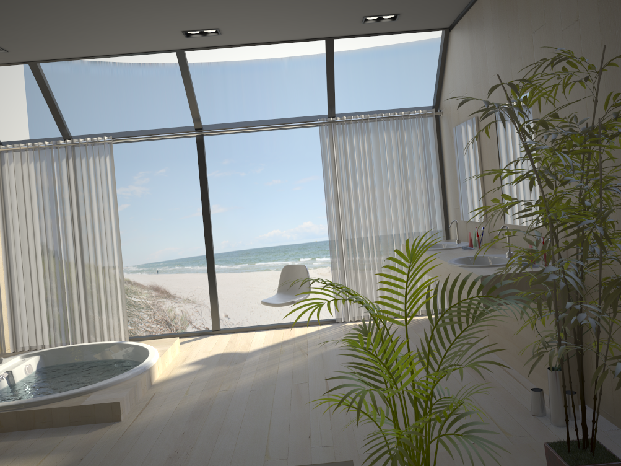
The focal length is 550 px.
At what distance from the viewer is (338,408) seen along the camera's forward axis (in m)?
3.41

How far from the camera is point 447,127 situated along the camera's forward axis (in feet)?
17.6

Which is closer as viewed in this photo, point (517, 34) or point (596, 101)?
point (596, 101)

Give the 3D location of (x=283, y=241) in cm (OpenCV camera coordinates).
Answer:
(-77, 24, 1597)

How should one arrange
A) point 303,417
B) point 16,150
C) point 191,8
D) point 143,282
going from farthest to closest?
point 143,282 > point 16,150 > point 191,8 > point 303,417

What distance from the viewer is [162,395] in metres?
3.97

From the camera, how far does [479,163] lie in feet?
14.6

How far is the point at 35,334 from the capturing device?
218 inches

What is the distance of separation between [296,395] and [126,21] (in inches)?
118

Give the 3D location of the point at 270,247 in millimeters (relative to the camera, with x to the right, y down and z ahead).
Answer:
(-1167, 416, 15968)

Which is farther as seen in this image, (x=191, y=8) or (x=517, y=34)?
(x=191, y=8)

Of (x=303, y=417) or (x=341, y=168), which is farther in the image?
(x=341, y=168)

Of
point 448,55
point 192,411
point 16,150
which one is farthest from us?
point 16,150

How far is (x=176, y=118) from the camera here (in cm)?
1537

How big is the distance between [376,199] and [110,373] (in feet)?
9.52

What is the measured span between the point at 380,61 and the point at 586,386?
13.5 meters

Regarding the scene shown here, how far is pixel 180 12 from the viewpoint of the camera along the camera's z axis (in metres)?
3.97

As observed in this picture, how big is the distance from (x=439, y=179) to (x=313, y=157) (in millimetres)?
10479

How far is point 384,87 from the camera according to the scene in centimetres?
1541

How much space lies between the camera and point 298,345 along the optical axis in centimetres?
498

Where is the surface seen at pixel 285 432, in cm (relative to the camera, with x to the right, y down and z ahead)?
(-14, 111, 314)

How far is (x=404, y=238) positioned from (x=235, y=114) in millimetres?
11148

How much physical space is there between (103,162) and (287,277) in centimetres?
220
